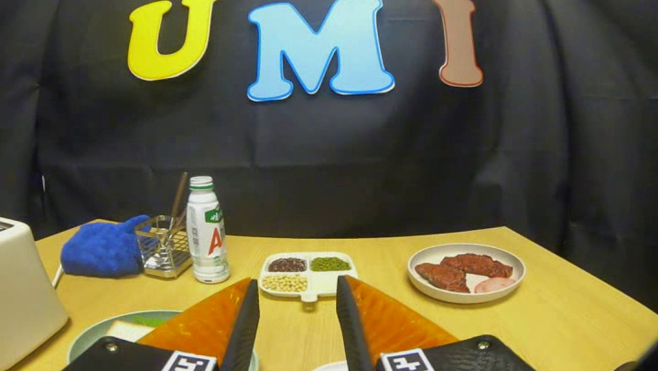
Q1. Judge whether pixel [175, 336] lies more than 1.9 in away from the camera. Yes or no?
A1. Yes

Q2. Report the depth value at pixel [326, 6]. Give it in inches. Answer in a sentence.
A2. Its depth is about 24.2 in.

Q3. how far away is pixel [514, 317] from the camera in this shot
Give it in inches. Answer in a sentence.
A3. I'd estimate 12.6 in.

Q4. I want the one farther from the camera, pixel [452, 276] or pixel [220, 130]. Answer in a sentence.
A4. It would be pixel [220, 130].

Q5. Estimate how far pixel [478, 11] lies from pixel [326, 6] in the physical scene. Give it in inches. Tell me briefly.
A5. ~16.3 in

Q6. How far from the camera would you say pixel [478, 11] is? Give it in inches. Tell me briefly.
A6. Depth: 23.4 in.

